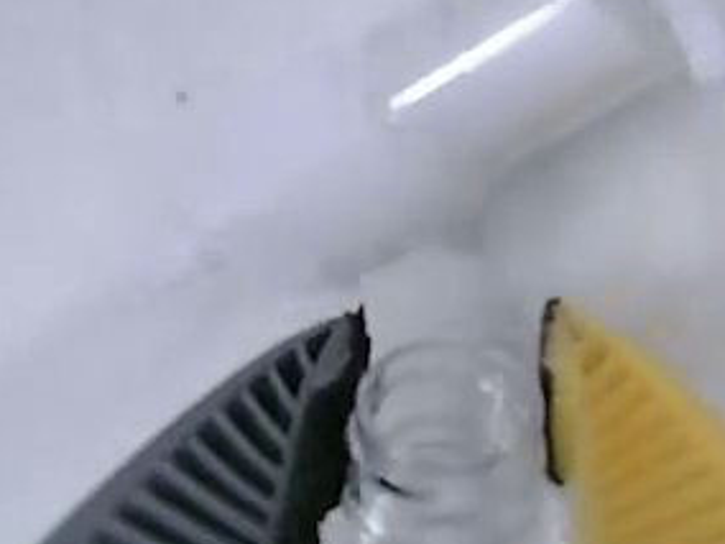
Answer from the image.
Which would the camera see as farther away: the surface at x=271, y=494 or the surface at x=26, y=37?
the surface at x=26, y=37
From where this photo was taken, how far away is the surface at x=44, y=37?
about 13.0 centimeters
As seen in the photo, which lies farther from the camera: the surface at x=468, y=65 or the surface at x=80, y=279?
the surface at x=80, y=279
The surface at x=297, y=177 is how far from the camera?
about 13.1 centimeters
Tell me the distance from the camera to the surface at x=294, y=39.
about 12.4 centimeters
